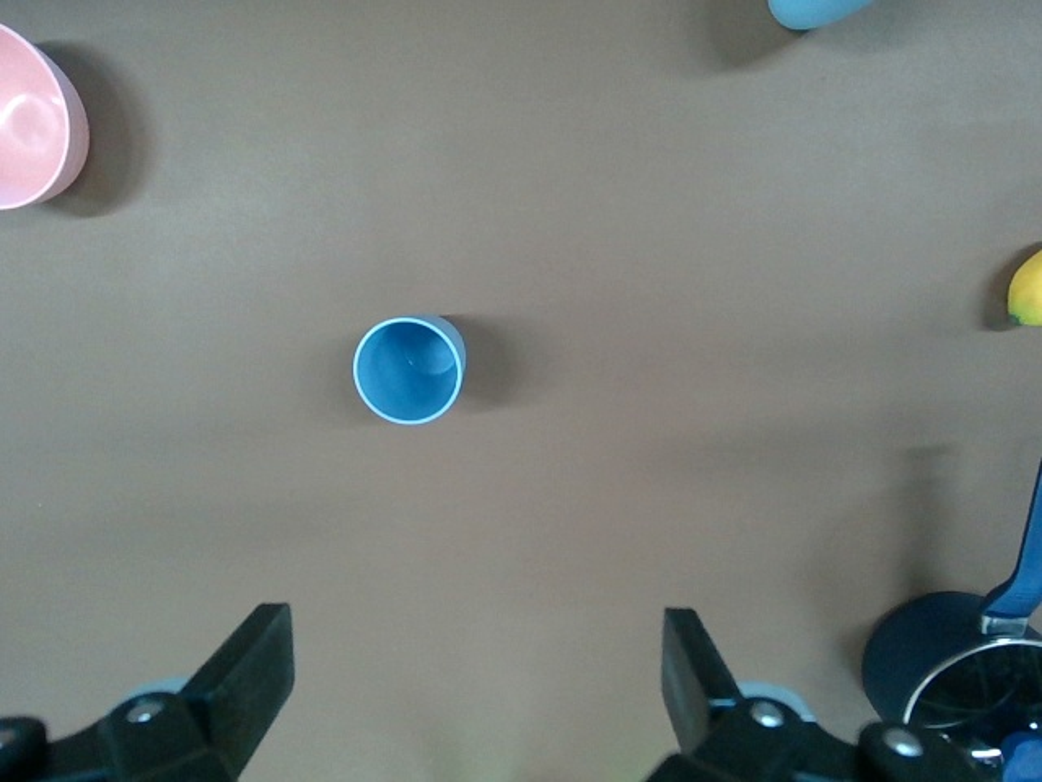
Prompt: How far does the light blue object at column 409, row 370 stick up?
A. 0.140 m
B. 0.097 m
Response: B

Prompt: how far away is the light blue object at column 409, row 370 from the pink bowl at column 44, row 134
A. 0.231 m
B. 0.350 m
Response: B

